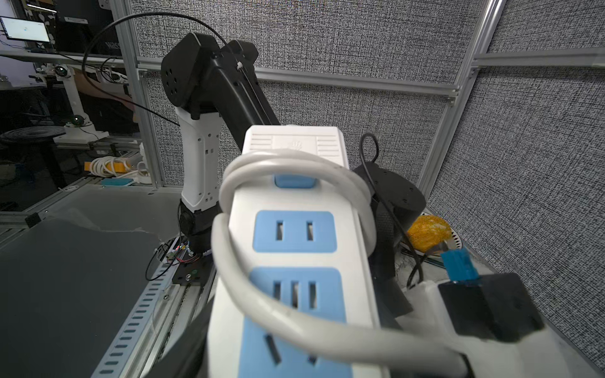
The distance between the lens and the strip at column 295, row 229 is 8.7 cm.
The depth of the point at column 521, row 88 exceeds that of the point at column 187, row 274 by 7.6 cm.
The Euclidean distance from the strip at column 295, row 229 to the point at column 318, row 291 measures 2.3 cm.
The camera sees the point at column 365, row 303 at a depth of 7.1 cm.
As the crow flies, the point at column 307, row 29 to the point at column 521, row 88 is 60.2 cm.
Between the point at column 442, row 356 and the point at column 459, row 207, the lens is nearest to the point at column 442, row 356.
The point at column 307, row 29 lies at roughly 64.6 cm from the camera.
